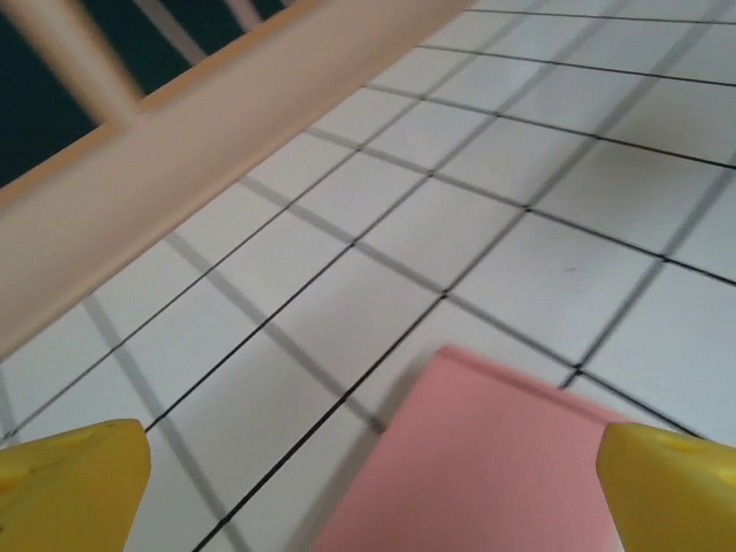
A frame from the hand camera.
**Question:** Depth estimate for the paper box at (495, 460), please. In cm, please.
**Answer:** Approximately 21 cm.

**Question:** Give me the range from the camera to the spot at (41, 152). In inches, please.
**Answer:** About 16 in from the camera.

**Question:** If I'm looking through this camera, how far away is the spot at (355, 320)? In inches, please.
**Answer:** It's roughly 13 in from the lens.

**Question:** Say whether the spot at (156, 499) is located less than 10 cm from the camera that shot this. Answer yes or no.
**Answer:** no

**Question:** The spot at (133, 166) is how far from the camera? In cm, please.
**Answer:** 46 cm, roughly.

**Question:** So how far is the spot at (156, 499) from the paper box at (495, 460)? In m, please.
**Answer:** approx 0.21 m

